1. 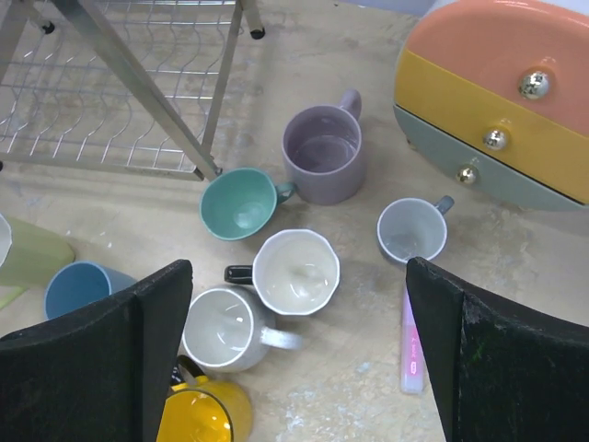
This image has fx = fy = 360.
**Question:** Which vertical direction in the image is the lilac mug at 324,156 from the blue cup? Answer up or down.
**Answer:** up

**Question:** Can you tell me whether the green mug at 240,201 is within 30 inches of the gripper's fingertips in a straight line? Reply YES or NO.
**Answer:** YES

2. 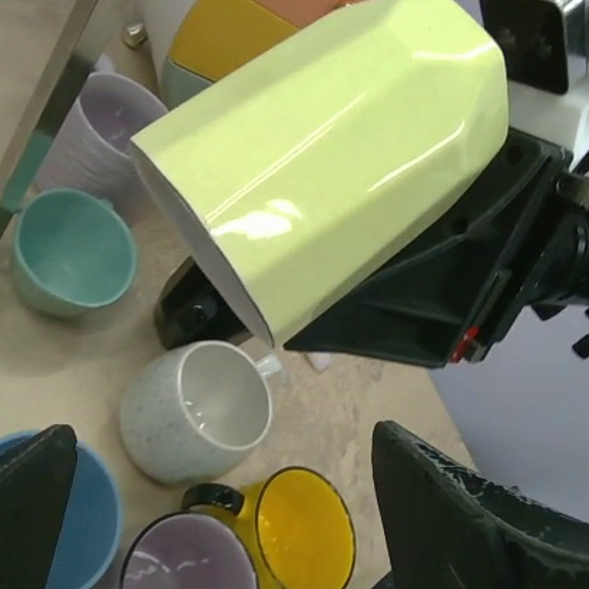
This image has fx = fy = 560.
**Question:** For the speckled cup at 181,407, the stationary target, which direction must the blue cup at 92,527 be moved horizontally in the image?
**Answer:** right

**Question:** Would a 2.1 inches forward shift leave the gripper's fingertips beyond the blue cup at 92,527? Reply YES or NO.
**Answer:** YES

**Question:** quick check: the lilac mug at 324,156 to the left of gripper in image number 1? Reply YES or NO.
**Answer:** NO

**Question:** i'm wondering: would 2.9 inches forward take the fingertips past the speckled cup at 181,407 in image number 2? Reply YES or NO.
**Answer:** NO

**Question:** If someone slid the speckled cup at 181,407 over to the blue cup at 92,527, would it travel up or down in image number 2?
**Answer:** down

